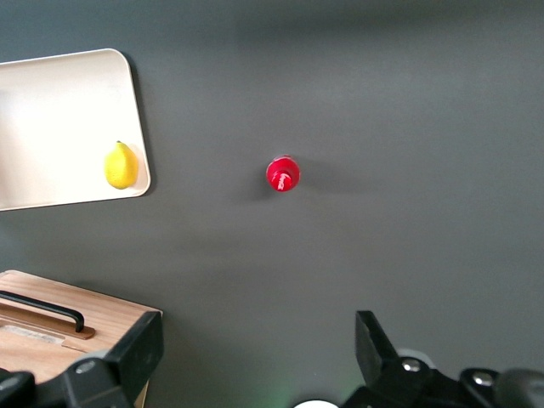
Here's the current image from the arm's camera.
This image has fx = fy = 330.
the depth at the bottle near (282, 175)? About 49.4 cm
Camera-to-cabinet near (51, 320) range? About 57.8 cm
how far is it the bottle near (282, 175) to the spot at pixel (88, 213) About 41.7 cm
what is distance of the lemon near (120, 166) to the camera About 59.0 cm
